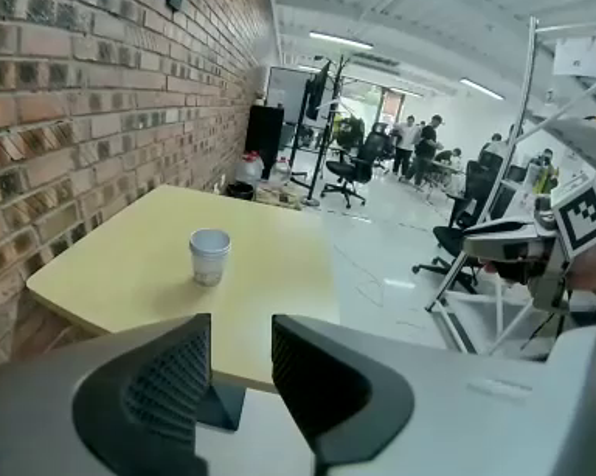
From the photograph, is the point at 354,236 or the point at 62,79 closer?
the point at 62,79

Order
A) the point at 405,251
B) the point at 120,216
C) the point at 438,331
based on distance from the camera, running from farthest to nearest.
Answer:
the point at 405,251 > the point at 438,331 > the point at 120,216

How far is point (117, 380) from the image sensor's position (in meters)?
0.051

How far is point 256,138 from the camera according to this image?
8.639 ft

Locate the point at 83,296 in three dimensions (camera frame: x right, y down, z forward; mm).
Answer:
(-370, 122, 306)

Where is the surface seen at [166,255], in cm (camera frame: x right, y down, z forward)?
(-29.0, 4.6, 47.3)

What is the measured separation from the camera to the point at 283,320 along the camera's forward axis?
4.08 inches

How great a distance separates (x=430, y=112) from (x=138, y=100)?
534.1 cm

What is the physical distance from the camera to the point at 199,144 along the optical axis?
43.62 inches

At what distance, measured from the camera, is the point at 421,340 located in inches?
58.01

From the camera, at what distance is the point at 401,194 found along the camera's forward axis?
4.268 meters

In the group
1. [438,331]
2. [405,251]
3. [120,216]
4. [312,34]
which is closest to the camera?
[120,216]

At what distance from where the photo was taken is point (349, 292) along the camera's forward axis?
1725 mm

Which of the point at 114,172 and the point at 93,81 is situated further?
the point at 114,172

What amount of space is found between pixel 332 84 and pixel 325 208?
1463 millimetres

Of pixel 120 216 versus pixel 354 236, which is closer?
pixel 120 216

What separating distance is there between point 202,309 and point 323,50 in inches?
204.17

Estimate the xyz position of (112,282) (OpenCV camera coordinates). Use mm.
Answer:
(-345, 100, 359)

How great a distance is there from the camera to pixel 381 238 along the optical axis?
2.593m

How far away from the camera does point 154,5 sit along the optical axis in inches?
14.99

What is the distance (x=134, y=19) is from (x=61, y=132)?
37.0 cm

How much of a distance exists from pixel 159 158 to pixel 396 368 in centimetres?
90.0

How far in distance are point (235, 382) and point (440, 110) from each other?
5.592 m
